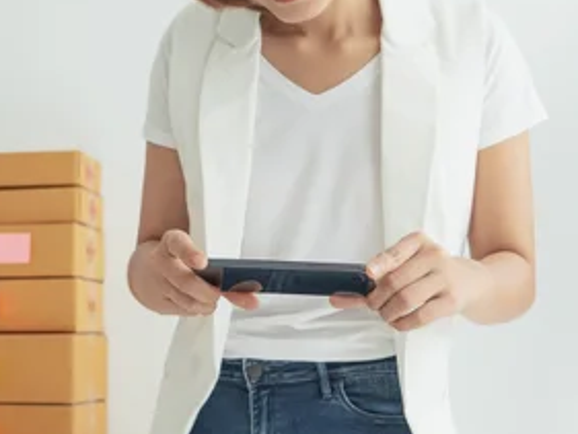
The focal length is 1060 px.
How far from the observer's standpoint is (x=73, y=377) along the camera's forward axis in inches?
78.9

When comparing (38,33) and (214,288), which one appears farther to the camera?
(38,33)

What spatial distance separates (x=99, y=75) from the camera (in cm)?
237

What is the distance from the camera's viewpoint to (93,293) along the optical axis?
2.18 m

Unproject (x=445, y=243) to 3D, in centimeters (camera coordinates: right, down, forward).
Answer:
(17, 3, 116)

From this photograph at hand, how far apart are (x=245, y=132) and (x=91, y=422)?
3.62 ft

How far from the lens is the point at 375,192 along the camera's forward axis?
118 centimetres

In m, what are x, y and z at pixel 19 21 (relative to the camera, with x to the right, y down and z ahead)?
(-0.62, -0.45, 2.43)

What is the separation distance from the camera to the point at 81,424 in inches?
80.1

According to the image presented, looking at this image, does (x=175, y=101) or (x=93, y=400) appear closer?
(x=175, y=101)

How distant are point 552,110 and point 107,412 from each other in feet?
3.66

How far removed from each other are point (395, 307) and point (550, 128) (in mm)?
1307

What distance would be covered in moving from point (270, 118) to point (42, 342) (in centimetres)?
99

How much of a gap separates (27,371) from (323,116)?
41.9 inches

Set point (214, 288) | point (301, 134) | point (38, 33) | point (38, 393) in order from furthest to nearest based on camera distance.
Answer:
1. point (38, 33)
2. point (38, 393)
3. point (301, 134)
4. point (214, 288)

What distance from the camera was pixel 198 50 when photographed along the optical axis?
4.08 feet

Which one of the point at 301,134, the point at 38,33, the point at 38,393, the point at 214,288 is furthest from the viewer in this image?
the point at 38,33

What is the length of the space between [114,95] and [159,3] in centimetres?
23

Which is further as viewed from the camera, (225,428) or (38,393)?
(38,393)

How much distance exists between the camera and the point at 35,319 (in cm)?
205

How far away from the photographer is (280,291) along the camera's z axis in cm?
93

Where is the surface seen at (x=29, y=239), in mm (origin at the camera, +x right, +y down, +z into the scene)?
(-514, 45, 2070)

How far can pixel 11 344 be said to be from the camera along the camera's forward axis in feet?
6.63
